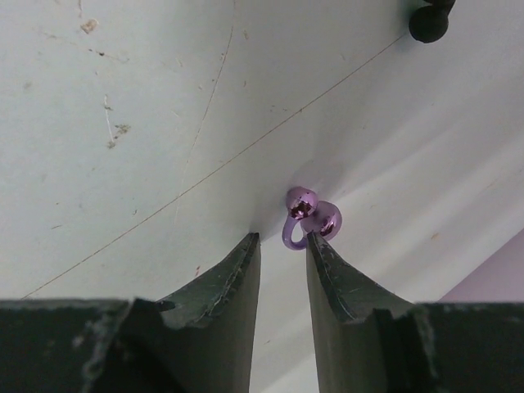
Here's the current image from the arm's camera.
**To bring the lilac earbud at pixel <312, 212> horizontally closer to the black earbud at pixel <428, 24>, is moving it rightward in the image the wrong way?**
No.

**Which is horizontally closer to the image's right edge, the lilac earbud at pixel <312, 212> or the black earbud at pixel <428, 24>?**
The black earbud.

**If this photo were flipped upside down, would the lilac earbud at pixel <312, 212> appear below the black earbud at pixel <428, 24>?**
No.

